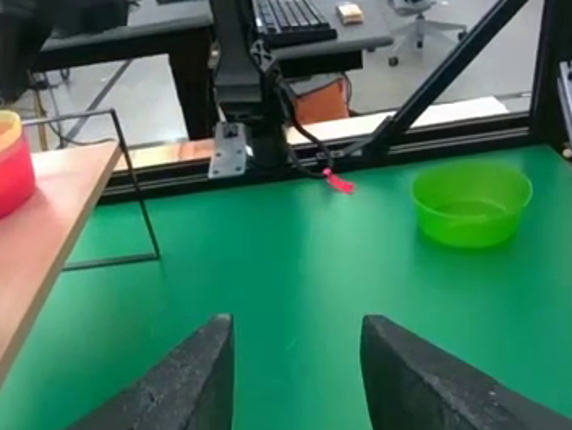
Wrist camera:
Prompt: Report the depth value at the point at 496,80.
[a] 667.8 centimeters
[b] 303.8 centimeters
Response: [b] 303.8 centimeters

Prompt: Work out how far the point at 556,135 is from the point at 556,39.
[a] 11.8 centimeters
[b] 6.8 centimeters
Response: [a] 11.8 centimeters

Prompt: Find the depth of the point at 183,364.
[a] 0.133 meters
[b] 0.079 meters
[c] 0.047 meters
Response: [b] 0.079 meters

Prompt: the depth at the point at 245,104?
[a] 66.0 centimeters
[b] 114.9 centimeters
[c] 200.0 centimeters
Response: [a] 66.0 centimeters

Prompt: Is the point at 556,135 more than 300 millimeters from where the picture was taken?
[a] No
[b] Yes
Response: [b] Yes

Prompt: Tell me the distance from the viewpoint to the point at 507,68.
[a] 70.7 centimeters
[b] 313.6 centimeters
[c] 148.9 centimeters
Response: [b] 313.6 centimeters

